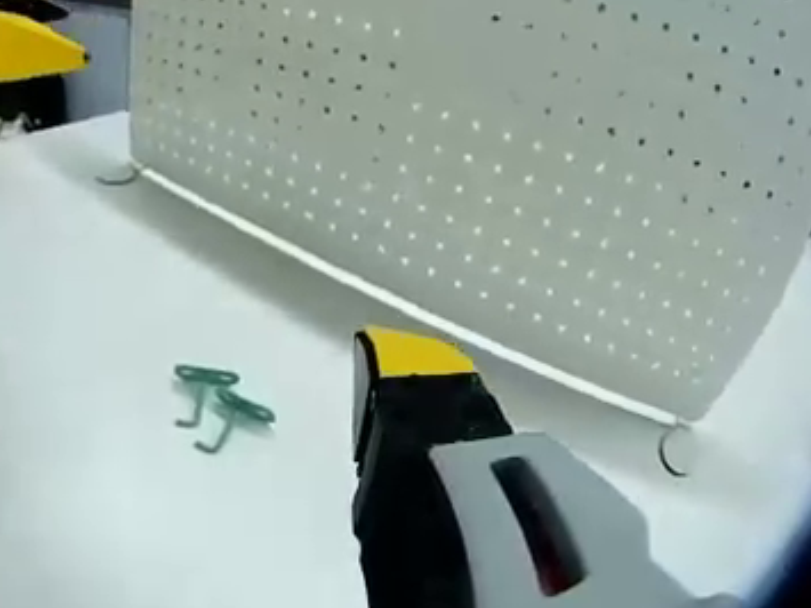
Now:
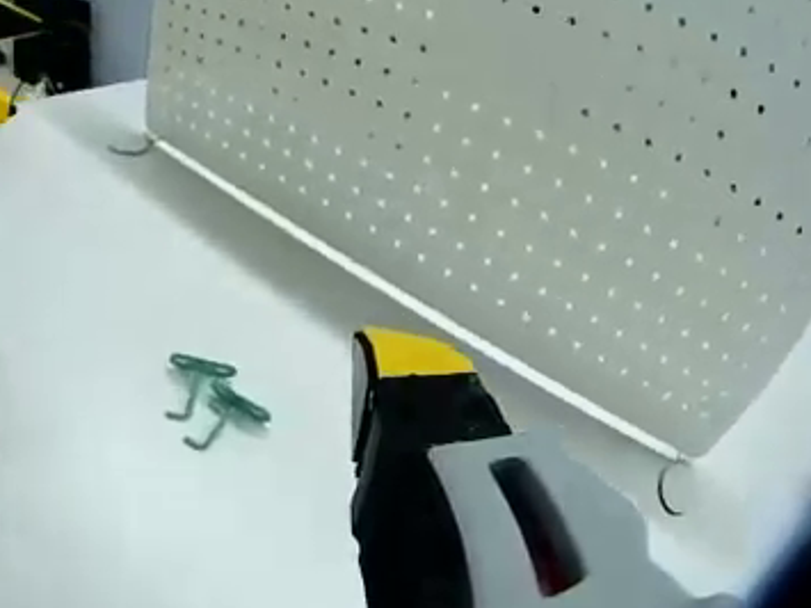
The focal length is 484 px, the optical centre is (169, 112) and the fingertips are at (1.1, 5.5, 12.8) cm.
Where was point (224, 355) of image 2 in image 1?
[226, 364]
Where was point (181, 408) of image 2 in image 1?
[190, 415]
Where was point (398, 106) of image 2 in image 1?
[372, 119]
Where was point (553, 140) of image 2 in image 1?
[520, 139]
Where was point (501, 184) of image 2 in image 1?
[474, 184]
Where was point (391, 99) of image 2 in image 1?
[365, 113]
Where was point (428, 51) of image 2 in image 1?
[397, 67]
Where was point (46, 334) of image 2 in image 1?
[46, 350]
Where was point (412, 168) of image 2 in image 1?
[389, 177]
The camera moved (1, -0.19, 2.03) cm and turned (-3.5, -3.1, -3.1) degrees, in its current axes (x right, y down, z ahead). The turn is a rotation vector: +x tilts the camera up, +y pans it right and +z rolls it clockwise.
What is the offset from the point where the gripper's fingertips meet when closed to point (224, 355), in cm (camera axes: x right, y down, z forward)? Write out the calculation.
Same point in image 1: (226, 364)
Lens distortion: too large to triangulate
Depth by eye ≈ 30.3 cm
Right of the camera ≈ 3.7 cm
Down from the camera ≈ 16.8 cm
From the fingertips = (right, down, depth) − fingertips = (3.7, 16.8, 30.3) − (1.1, 5.5, 12.8) = (2.6, 11.3, 17.5) cm
Would closing now pinch that exact spot? no
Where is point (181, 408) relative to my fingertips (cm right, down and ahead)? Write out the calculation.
Same point in image 1: (190, 415)
Lens distortion: too large to triangulate
Depth by eye ≈ 26.0 cm
Right of the camera ≈ 0.7 cm
Down from the camera ≈ 18.4 cm
From the fingertips = (right, down, depth) − fingertips = (0.7, 18.4, 26.0) − (1.1, 5.5, 12.8) = (-0.4, 12.9, 13.2) cm
Would closing now pinch that exact spot? no
